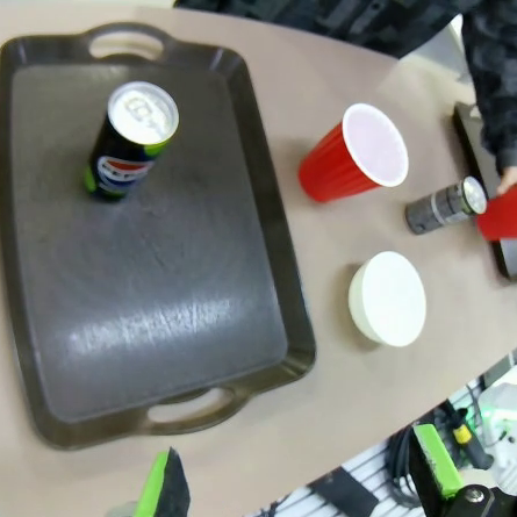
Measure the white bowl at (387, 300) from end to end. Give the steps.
Physical size ≈ 11.8 cm
Edge pixels: (387, 251), (387, 344)
Size in the image = 344 - 251 = 93 px
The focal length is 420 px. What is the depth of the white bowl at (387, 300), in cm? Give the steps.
Distance = focal length · physical size / size in the image = 420 · 11.8 / 93 = 53.3 cm
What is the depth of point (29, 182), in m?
0.328
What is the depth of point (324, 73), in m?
0.593
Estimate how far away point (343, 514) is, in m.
0.613
